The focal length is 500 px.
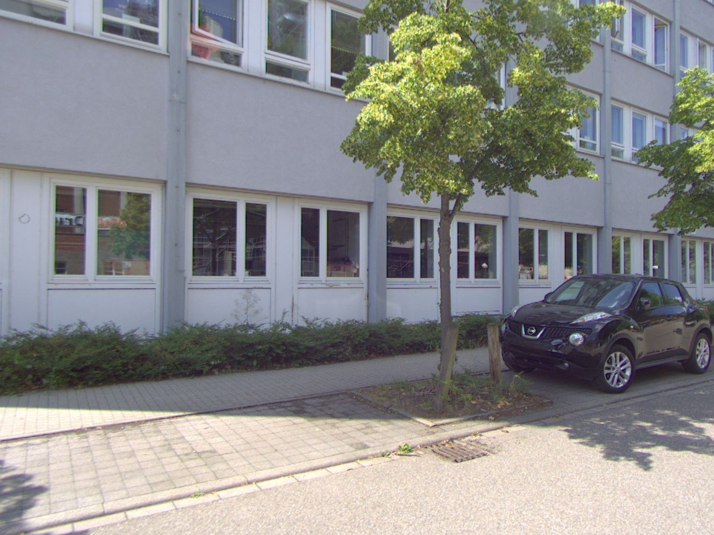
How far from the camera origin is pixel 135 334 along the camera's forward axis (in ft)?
29.0

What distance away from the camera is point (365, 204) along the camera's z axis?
1184 centimetres

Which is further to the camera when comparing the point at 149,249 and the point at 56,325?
the point at 149,249

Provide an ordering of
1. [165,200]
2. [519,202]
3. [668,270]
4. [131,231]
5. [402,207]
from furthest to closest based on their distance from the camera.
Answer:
1. [668,270]
2. [519,202]
3. [402,207]
4. [131,231]
5. [165,200]

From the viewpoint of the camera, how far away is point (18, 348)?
6677 millimetres

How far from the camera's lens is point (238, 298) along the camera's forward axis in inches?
397

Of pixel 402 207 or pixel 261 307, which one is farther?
pixel 402 207

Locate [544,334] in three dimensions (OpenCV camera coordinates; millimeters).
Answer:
(2554, 882, 6800)

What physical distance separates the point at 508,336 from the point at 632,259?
44.0 ft

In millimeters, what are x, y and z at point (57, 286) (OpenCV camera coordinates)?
(-5067, 314, 8382)

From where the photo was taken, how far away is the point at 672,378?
298 inches

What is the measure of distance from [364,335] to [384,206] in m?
3.92

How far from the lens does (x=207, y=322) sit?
9715 mm

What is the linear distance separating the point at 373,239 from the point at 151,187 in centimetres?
488

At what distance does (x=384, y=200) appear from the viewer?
39.4 feet

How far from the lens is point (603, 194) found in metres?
16.6

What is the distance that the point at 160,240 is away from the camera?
931 cm

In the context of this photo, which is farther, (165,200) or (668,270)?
(668,270)

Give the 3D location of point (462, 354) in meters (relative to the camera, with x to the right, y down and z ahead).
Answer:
(1.95, 1.54, 9.20)

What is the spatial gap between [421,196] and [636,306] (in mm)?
4125

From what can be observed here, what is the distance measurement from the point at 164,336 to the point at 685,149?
10.6m

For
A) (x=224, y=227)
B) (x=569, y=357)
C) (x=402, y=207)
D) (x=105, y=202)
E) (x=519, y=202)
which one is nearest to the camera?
(x=569, y=357)

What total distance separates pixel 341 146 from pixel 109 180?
5151 mm
